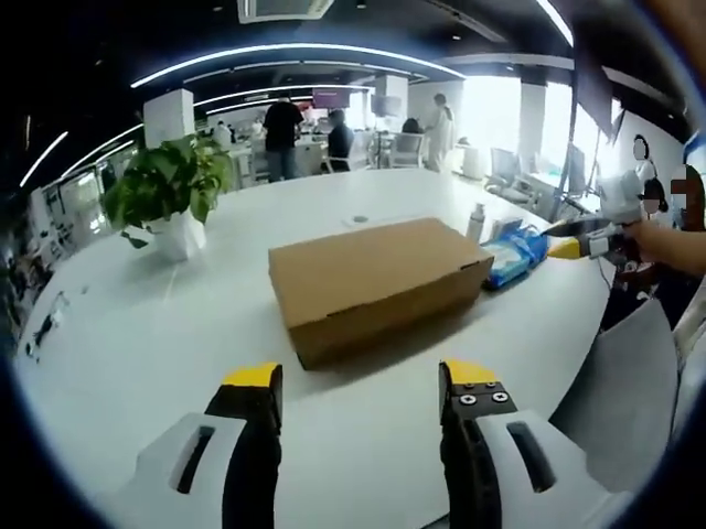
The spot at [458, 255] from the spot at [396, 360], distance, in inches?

6.6 in

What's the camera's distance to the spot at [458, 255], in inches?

12.2 in

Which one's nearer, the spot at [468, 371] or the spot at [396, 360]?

The spot at [468, 371]

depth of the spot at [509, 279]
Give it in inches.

14.9 in

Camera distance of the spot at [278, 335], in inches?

11.8 in

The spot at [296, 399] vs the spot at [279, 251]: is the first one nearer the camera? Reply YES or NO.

YES

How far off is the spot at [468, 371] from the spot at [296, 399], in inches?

8.3 in

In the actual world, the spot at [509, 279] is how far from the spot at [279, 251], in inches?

15.9 in

